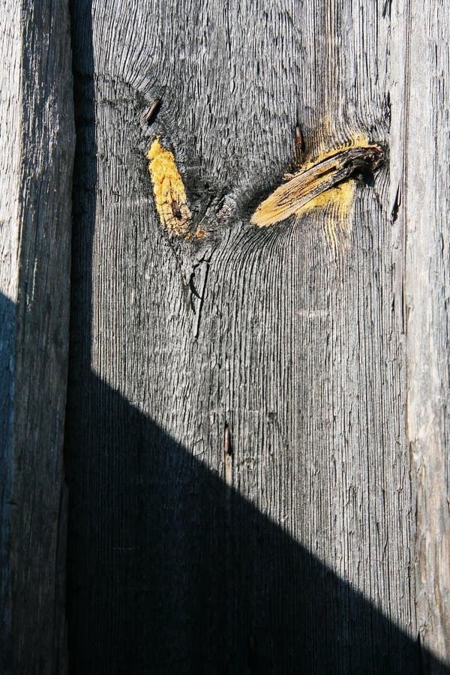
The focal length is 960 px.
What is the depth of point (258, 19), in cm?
49.1
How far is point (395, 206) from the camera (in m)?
0.466
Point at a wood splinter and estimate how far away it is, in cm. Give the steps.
Location: (316, 182)
Edge pixels: (250, 220), (376, 146)
Size in the image = √((376 - 250)² + (220 - 146)²) = 146 px
Actual size ≈ 7.3 cm
Distance from the camera = focal length × actual size / size in the image = 960 × 7.3 / 146 = 48.0 cm
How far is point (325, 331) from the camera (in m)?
0.471
